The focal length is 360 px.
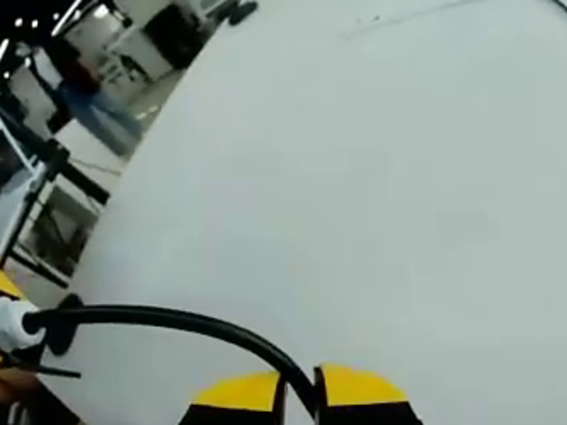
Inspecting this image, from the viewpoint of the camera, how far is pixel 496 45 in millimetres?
301

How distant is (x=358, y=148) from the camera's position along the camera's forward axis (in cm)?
33.4

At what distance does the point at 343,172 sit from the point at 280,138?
121 mm

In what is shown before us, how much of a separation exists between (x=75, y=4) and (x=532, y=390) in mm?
6548

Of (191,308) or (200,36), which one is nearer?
(191,308)

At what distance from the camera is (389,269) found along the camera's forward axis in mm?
246

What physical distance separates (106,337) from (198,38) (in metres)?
3.71

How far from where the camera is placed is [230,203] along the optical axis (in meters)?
0.40

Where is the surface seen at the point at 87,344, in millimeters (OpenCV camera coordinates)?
(-261, 179, 409)

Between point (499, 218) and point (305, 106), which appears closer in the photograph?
point (499, 218)

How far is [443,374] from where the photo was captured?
183 millimetres

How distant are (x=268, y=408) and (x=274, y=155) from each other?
13.57 inches

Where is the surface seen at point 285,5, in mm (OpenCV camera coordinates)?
(3, -483, 745)

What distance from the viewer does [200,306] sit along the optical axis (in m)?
0.33

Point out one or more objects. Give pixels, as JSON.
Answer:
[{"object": "gland", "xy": [12, 320]}, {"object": "cable", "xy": [172, 323]}]

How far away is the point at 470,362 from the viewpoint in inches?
6.97

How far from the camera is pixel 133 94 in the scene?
4.32 meters
